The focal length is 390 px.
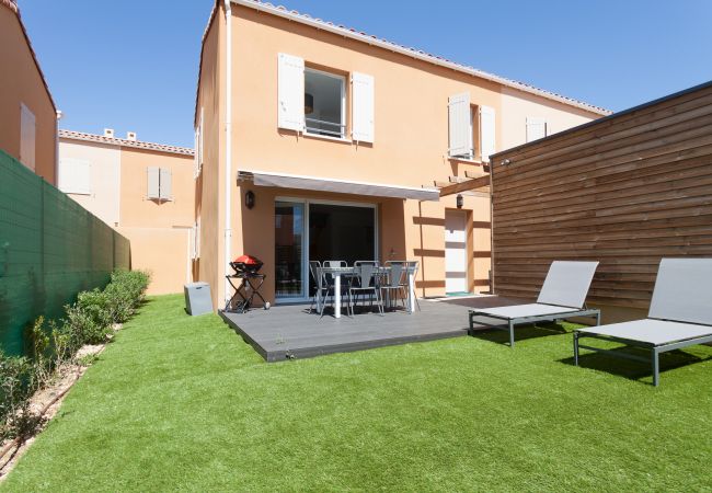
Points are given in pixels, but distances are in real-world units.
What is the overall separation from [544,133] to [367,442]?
16.8 metres

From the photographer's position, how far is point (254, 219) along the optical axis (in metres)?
11.1

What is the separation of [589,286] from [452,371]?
15.1ft

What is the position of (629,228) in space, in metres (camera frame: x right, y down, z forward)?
(5.64, -0.37, 7.95)

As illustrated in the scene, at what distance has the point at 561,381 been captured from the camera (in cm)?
506

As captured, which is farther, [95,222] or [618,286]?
[95,222]

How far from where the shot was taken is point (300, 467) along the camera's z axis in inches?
126

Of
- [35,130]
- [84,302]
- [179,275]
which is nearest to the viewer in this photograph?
[84,302]

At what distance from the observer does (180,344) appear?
7.56m

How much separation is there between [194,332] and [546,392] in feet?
23.3

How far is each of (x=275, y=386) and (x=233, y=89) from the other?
894cm

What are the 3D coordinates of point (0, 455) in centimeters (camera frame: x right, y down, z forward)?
(-324, 190, 351)

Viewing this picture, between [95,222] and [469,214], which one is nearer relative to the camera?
[95,222]

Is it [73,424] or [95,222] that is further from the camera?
[95,222]

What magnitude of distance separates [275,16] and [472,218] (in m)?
9.67

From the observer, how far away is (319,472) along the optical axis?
312cm

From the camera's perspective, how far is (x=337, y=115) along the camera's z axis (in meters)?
15.2

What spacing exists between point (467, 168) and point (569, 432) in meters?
12.3

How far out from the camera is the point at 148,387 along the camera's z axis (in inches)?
206

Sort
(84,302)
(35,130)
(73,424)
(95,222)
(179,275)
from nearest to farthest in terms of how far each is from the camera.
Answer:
(73,424) < (84,302) < (95,222) < (35,130) < (179,275)

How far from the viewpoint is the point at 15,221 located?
459 centimetres

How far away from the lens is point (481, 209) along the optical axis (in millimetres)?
15172

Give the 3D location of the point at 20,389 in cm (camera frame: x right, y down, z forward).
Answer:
(-374, 159, 429)
